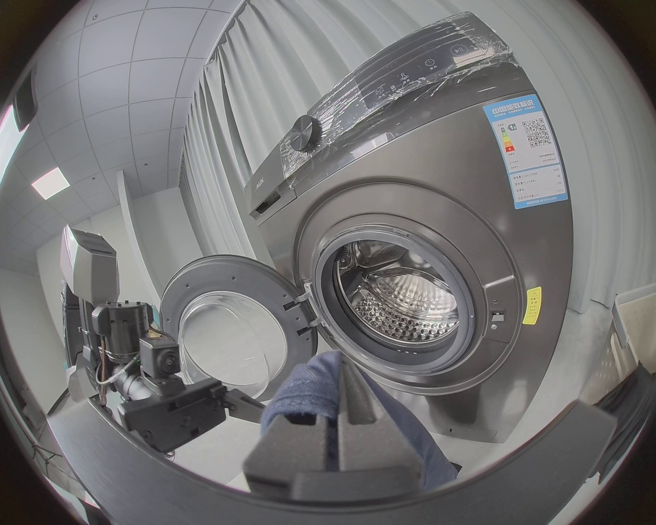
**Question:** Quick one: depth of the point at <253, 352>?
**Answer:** 426mm

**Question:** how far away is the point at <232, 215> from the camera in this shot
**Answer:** 1377mm

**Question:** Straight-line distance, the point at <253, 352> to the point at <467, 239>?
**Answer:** 522mm

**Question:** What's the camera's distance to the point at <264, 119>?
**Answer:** 956mm

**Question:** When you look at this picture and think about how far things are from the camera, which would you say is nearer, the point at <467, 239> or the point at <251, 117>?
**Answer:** the point at <467, 239>

